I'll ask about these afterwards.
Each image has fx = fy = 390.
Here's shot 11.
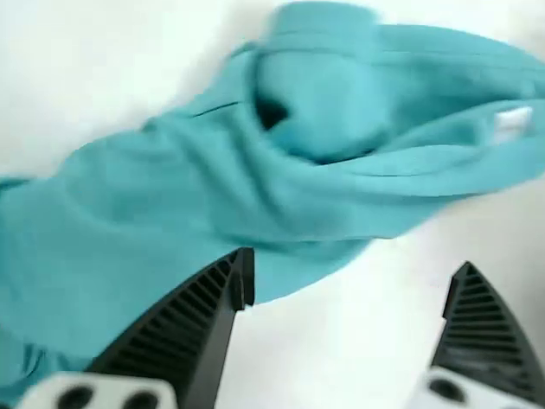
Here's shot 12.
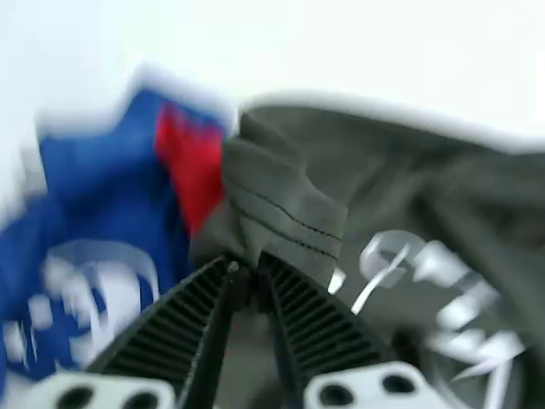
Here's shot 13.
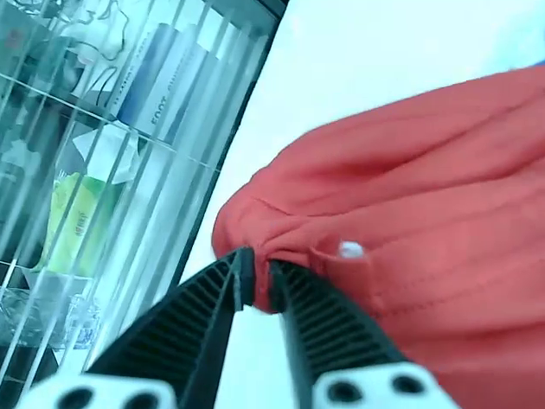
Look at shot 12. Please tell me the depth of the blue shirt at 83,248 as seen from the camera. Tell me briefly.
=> Looks like 0.248 meters.
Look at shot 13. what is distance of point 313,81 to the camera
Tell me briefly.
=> Looks like 0.324 meters.
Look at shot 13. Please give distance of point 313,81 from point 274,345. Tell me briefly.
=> Looks like 0.208 meters.
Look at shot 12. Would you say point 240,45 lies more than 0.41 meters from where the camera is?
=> no
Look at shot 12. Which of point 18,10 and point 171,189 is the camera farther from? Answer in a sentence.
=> Point 18,10 is the farther one.
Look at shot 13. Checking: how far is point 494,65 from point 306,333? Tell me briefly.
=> Close to 0.210 meters.
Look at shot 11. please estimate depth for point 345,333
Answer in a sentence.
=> Point 345,333 sits about 0.237 meters away.
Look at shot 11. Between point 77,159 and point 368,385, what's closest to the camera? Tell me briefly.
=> Point 77,159.
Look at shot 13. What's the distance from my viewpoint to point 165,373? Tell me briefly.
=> Roughly 0.082 meters from the viewpoint.
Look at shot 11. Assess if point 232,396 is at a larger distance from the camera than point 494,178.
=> yes
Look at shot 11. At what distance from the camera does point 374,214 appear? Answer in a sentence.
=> I'd say 0.192 meters.
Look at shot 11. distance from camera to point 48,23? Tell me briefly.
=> Somewhere near 0.173 meters.
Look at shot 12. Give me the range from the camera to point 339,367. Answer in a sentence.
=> That's 0.081 meters.
